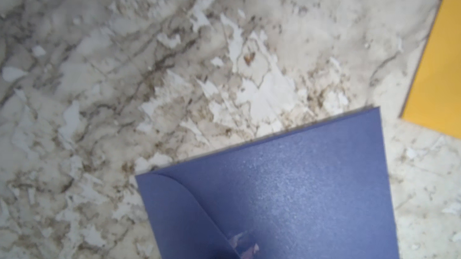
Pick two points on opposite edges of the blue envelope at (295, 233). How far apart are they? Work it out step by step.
True span ≈ 10.8 cm
Edges: (160, 253), (394, 220)
Span in the image = sqrt((394 - 160)^2 + (253 - 220)^2) = 236 px
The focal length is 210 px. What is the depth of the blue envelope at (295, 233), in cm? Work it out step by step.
Distance = focal length * true span / span in the image = 210 * 10.8 / 236 = 9.6 cm
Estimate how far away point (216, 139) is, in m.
0.09
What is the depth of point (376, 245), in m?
0.10
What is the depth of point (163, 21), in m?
0.08
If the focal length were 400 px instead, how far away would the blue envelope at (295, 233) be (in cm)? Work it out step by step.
Distance = focal length * true span / span in the image = 400 * 10.8 / 236 = 18.3 cm
